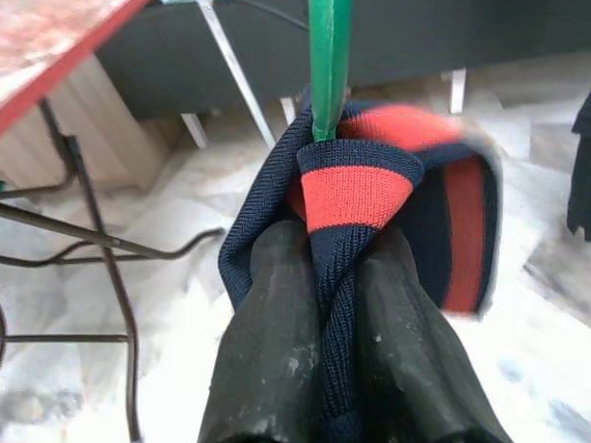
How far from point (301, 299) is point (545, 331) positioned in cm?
90.4

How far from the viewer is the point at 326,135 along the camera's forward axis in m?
0.078

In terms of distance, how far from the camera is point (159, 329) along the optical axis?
1.000 m

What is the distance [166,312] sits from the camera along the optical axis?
1.034 meters

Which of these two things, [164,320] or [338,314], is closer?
[338,314]

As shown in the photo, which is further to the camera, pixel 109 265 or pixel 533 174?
pixel 533 174

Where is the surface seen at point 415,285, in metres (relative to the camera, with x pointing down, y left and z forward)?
(0.011, -0.021, 0.067)

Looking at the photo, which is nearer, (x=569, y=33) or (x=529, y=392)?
(x=529, y=392)

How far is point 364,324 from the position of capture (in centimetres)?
6.3

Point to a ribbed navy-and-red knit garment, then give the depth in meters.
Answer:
[376,197], 0.071 meters

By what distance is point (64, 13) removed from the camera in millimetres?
580

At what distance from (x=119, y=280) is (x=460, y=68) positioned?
1.061m

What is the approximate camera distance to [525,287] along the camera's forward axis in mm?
851

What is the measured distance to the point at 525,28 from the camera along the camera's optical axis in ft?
3.276

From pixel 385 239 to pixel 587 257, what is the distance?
1.022 meters

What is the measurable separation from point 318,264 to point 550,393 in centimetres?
84.6

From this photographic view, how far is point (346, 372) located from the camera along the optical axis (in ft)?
0.211

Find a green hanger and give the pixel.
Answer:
(329, 57)

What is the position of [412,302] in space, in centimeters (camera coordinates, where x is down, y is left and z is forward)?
(1.3, -1.9, 6.2)
